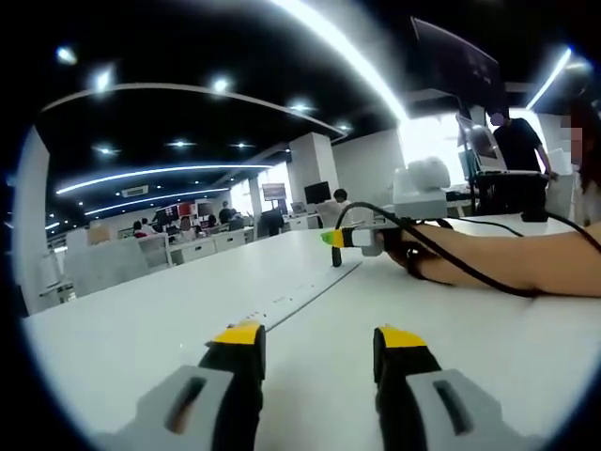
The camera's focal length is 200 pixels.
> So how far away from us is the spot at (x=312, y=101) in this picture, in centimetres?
315.3 centimetres
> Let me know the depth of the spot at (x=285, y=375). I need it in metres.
0.113 metres
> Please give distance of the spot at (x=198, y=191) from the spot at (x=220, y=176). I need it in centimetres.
85.6 centimetres
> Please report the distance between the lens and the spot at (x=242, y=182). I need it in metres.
5.850 metres
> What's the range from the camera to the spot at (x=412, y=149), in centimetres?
404.9 centimetres
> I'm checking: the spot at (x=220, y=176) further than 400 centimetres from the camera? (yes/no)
yes
